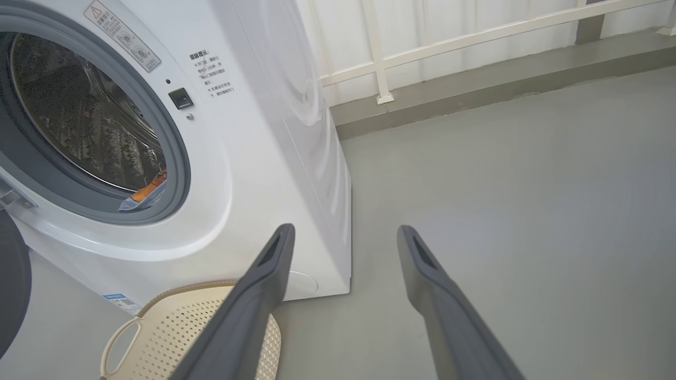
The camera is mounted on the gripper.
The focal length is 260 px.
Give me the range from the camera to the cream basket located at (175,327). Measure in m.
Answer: ~0.523 m
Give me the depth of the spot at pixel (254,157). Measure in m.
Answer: ~0.322 m
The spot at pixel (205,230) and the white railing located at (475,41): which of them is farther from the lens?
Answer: the white railing located at (475,41)
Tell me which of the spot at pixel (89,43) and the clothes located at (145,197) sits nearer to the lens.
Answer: the spot at pixel (89,43)
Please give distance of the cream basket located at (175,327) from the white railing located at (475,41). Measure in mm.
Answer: ~1215 mm
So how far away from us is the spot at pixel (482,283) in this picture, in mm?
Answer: ~441 mm
